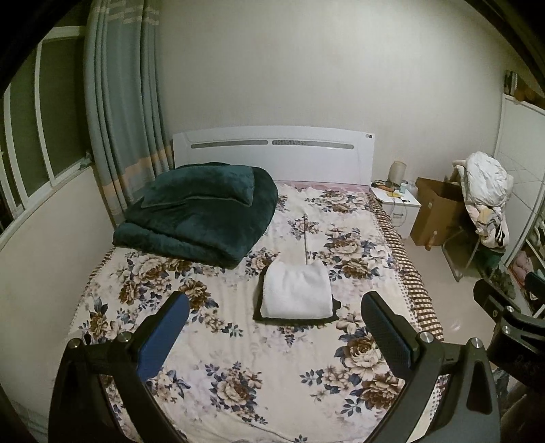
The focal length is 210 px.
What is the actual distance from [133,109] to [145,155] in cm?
38.9

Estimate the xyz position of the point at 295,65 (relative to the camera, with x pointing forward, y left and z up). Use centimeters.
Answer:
(122.2, -14.9, 125.7)

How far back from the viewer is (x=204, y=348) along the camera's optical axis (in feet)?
1.955

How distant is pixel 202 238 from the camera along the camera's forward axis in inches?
35.28

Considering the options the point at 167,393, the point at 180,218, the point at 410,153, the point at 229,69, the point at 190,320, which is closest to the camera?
the point at 167,393

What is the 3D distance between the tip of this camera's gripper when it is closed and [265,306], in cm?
56.6

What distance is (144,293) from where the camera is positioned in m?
0.746

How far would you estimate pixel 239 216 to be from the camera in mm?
1039

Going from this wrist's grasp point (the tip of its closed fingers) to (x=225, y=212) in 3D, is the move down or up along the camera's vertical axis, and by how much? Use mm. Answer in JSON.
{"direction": "up", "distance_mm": 122}

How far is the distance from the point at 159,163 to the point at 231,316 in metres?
1.396

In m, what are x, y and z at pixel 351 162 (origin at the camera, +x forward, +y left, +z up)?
(1.592, -0.620, 0.563)

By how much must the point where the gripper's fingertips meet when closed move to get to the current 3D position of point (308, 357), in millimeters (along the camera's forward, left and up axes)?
(444, -104, -375)

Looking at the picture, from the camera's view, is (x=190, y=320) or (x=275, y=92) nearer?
(x=190, y=320)

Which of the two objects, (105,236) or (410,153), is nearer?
(105,236)

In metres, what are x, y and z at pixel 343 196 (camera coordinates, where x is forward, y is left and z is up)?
(1.476, -0.500, 0.252)

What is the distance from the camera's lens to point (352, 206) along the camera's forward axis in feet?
4.447

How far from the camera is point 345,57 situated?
1.139 metres

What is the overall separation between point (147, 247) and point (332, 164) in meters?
1.463

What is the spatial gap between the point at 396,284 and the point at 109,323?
1.262m

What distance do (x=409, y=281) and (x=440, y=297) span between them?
0.817 metres

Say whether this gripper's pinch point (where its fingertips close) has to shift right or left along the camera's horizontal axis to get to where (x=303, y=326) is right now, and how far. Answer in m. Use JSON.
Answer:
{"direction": "right", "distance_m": 0.095}

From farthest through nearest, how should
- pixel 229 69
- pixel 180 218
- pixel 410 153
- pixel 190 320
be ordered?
pixel 410 153
pixel 229 69
pixel 180 218
pixel 190 320

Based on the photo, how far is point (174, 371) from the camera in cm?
51.0

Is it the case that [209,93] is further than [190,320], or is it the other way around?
[209,93]

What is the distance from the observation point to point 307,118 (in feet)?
4.819

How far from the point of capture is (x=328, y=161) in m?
1.602

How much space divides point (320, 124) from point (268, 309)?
143.8cm
